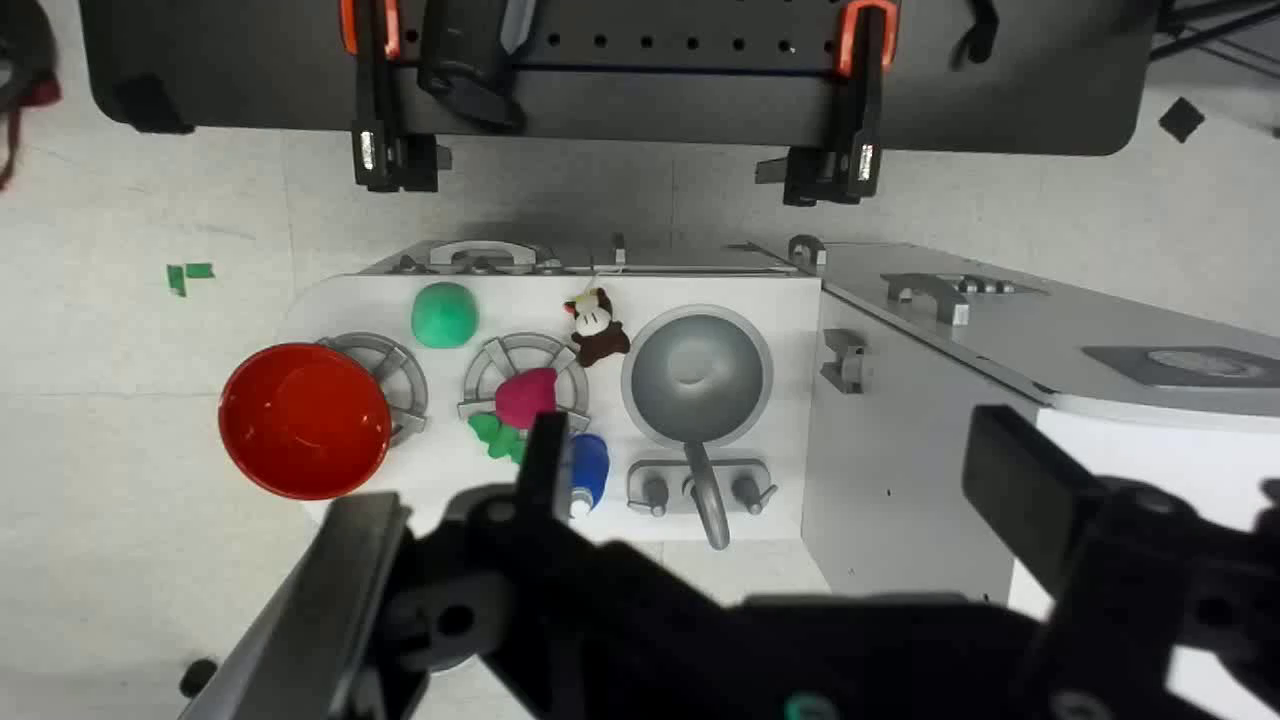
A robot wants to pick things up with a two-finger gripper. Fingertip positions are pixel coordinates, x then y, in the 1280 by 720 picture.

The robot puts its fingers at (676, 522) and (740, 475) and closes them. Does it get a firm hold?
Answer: Yes

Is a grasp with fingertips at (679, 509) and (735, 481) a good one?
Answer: Yes

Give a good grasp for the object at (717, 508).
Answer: [[685, 505], [729, 493]]

